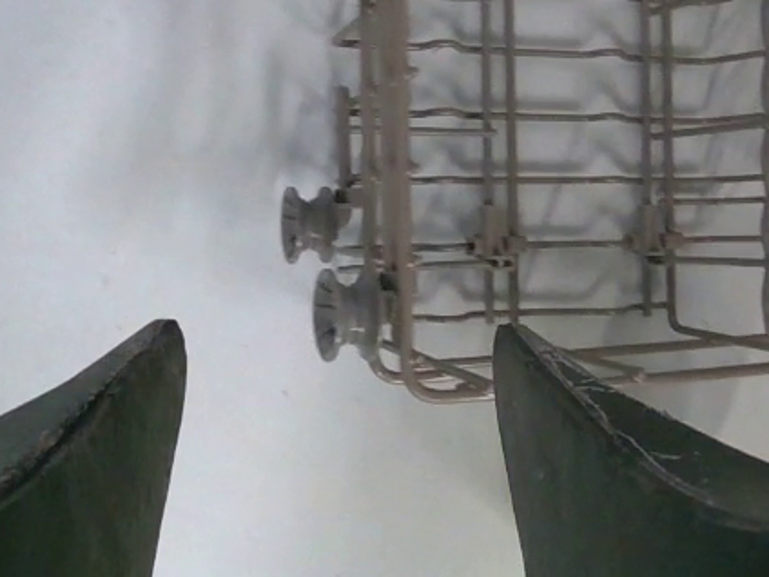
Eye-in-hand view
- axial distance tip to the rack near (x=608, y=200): 0.171 meters.
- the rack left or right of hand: Right.
